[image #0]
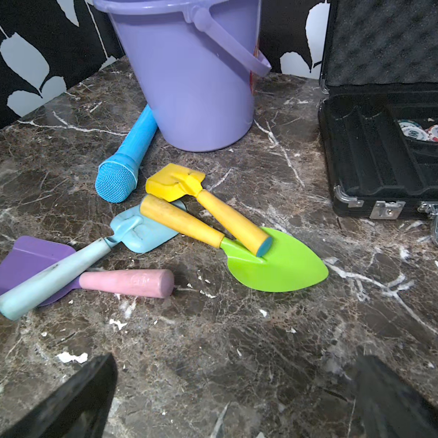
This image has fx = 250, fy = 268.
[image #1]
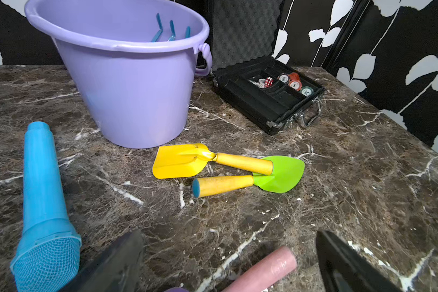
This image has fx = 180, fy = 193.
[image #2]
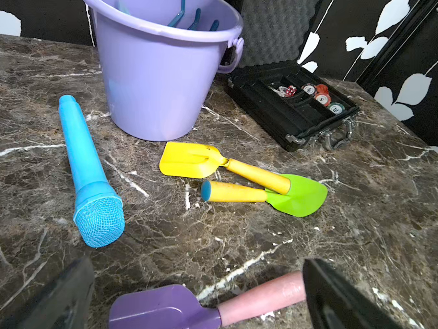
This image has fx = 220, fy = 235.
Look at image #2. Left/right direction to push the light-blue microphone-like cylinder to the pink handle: right.
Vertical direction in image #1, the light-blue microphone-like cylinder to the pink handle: down.
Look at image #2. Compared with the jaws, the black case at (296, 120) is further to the right in the image.
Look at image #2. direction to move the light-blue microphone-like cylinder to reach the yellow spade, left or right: right
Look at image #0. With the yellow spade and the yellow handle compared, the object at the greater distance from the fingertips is the yellow spade.
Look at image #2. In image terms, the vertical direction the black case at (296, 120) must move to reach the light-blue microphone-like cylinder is down.
